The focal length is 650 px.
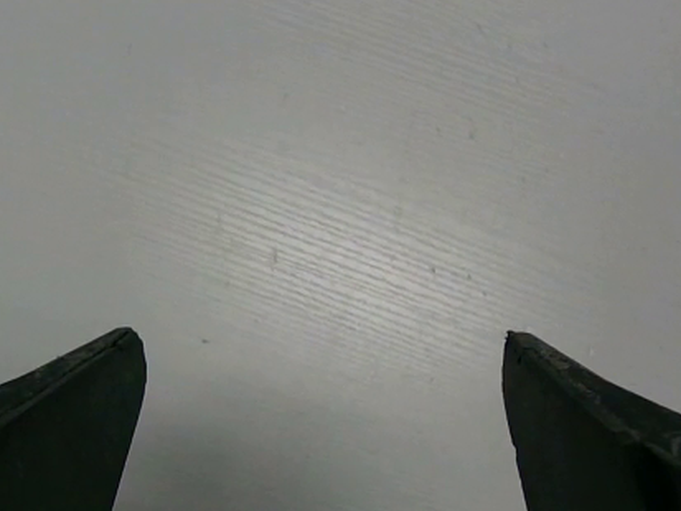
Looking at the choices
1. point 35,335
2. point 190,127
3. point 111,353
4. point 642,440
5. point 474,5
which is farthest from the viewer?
point 474,5

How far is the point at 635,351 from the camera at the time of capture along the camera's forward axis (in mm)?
329

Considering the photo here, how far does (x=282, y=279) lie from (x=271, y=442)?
0.255 feet

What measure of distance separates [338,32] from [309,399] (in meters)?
0.186

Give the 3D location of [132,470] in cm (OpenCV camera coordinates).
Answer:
(-9.6, 9.9, 29.5)

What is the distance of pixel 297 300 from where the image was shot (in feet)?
1.030

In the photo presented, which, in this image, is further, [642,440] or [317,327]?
[317,327]

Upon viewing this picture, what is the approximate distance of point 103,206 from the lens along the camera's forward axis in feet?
1.017

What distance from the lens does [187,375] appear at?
11.95 inches

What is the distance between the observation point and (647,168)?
13.54 inches

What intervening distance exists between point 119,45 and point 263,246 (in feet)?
0.402

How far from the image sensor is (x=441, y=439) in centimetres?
31.2

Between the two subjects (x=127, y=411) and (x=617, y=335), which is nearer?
(x=127, y=411)

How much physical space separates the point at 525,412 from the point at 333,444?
0.190 m

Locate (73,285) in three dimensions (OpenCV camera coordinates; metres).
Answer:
(-0.125, 0.014, 0.303)

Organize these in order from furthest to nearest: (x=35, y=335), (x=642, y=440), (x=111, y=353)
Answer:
(x=35, y=335), (x=111, y=353), (x=642, y=440)

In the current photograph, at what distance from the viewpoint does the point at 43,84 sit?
1.032 ft

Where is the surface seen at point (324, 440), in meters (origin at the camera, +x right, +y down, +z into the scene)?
(-0.008, 0.088, 0.306)

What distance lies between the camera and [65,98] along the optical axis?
1.034ft

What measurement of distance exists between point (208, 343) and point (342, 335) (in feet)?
0.210

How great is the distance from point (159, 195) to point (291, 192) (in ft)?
0.209

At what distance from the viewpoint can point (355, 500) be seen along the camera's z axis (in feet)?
0.998

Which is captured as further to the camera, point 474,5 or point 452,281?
point 474,5
